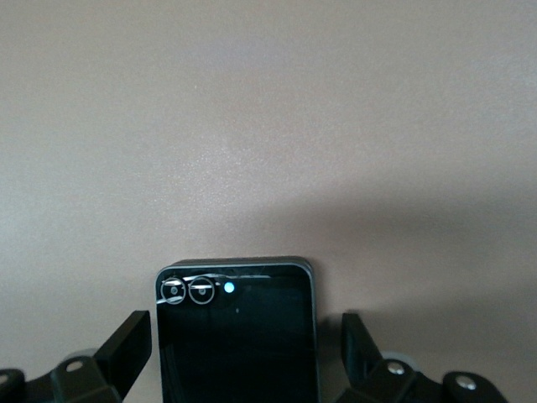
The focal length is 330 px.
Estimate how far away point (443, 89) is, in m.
0.142
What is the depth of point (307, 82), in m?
0.151
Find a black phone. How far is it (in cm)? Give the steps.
Position in the image: (237, 333)
Endpoints: (158, 334), (314, 329)
Size in the image = √((314 - 158)² + (334 - 329)²) = 156 px
Actual size ≈ 7.1 cm
Distance from the camera = focal length × actual size / size in the image = 330 × 7.1 / 156 = 15.0 cm
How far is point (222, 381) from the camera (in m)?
0.143
